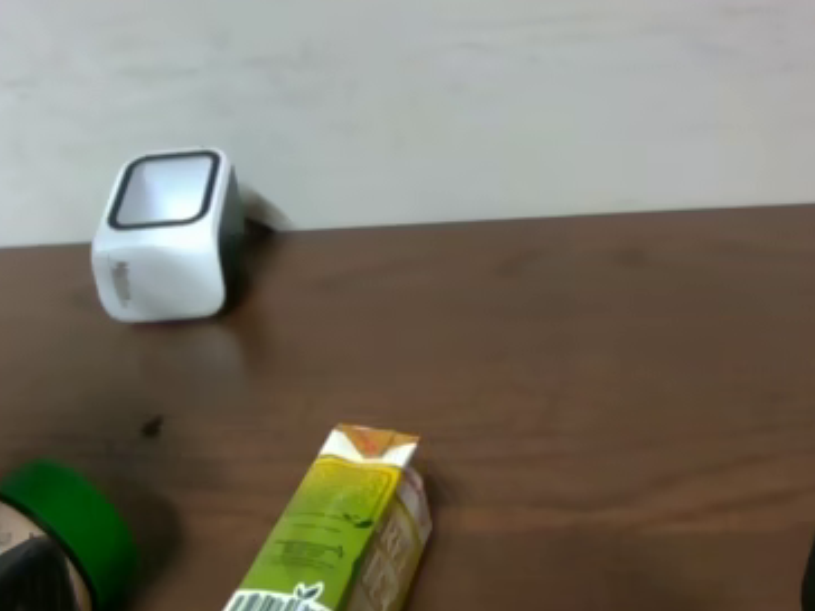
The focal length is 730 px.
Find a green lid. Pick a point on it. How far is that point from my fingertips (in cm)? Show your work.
Where the fingertips would meet: at (423, 597), depth ≈ 9.5 cm
Green lid: at (52, 493), depth ≈ 26.5 cm
Ahead = object depth − fingertip depth = 26.5 − 9.5 = 17.0 cm
Right of the fingertips ≈ -13.6 cm
Down from the fingertips ≈ 2.5 cm
Total distance = √(ahead² + right² + down²) = √(17.0² + (-13.6)² + 2.5²) = 21.9 cm
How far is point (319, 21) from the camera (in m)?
0.541
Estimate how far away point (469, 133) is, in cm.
57.7
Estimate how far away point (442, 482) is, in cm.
34.7
